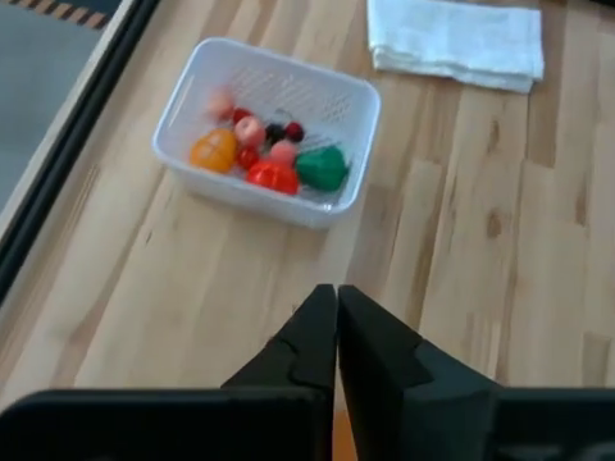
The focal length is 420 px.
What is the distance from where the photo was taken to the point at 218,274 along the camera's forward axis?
16.89 inches

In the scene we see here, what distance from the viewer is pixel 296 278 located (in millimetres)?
436

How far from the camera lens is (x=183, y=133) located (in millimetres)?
432

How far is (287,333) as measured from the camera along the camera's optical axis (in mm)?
75

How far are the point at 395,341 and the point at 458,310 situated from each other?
40.3 cm

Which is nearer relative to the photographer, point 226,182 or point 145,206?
point 226,182

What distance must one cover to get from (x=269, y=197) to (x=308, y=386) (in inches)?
12.82

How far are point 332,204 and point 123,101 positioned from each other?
0.271 meters

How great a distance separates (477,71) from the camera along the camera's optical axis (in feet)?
1.754

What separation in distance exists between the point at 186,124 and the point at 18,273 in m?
0.224

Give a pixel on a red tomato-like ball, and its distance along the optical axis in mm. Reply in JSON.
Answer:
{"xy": [272, 176], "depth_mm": 420}

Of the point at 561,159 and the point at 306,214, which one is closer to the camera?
the point at 306,214

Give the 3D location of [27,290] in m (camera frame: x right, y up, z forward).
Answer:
(-0.277, -0.059, 0.405)

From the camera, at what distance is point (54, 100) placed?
1.455 meters

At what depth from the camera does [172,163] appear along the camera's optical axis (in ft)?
1.222

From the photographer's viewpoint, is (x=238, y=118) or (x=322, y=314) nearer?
(x=322, y=314)

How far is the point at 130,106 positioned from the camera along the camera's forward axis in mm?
479

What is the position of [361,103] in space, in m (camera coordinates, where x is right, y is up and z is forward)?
(0.057, 0.133, 0.434)
